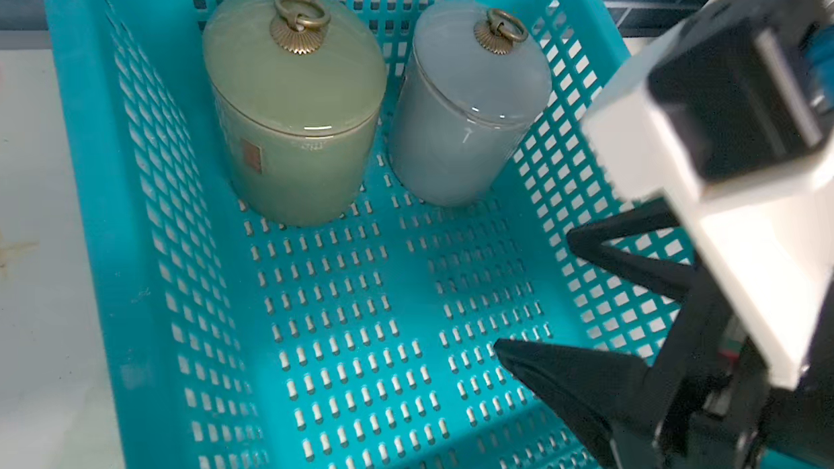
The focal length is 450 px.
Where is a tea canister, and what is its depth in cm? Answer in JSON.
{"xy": [292, 52], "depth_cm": 20.0}
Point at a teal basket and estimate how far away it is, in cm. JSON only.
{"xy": [332, 430], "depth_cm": 24.2}
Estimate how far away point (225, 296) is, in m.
0.228
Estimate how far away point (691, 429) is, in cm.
12.2
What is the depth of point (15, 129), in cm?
24.3
